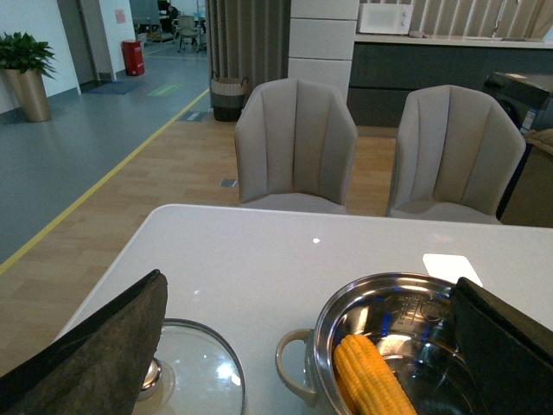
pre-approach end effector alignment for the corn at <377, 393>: right: 8.4 cm, down: 23.0 cm
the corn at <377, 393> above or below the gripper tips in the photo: below
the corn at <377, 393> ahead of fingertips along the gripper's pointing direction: 11.1 cm
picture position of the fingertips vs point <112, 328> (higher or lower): higher
